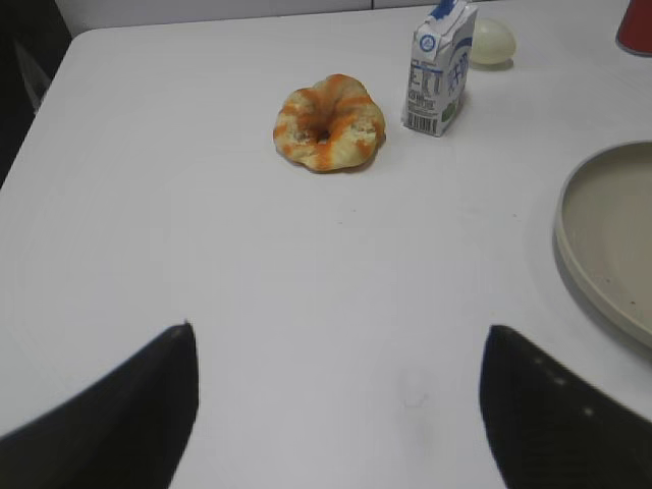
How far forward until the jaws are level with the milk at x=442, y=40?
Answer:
about 35.7 centimeters
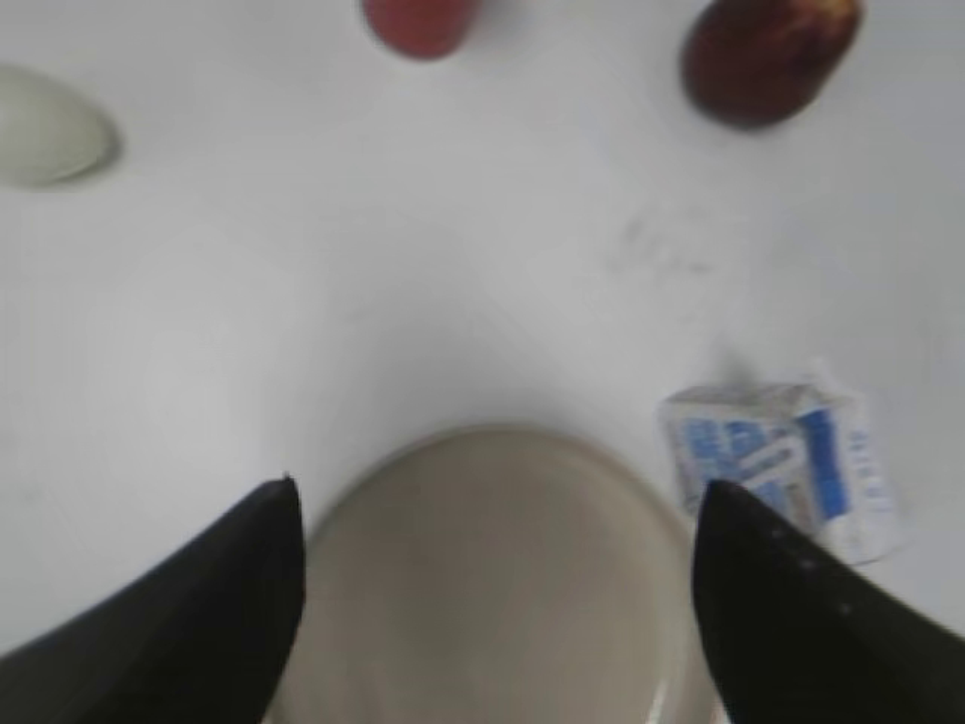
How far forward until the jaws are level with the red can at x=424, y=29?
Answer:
about 25.8 centimeters
